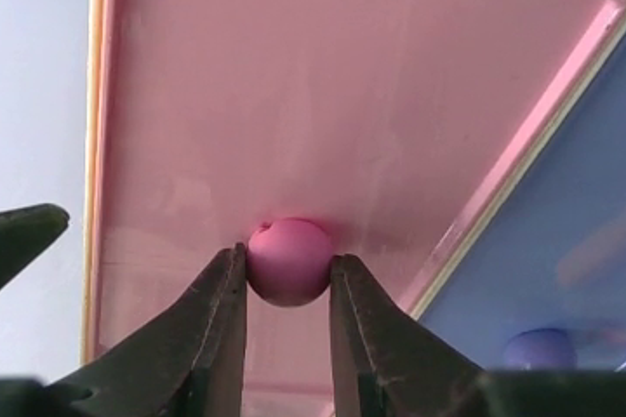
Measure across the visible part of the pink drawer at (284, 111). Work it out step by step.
Real size ≈ 8.3 cm
Edges: (93, 104), (545, 121)
Apparent size = √((545 − 93)² + (121 − 104)²) = 452 px
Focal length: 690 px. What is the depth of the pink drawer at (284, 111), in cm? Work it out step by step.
Depth = focal length × real size / apparent size = 690 × 8.3 / 452 = 12.7 cm
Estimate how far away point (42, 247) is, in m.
0.270
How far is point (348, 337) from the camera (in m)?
0.101
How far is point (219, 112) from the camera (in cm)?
12.6
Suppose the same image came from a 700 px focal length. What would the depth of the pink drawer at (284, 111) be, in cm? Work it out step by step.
Depth = focal length × real size / apparent size = 700 × 8.3 / 452 = 12.9 cm
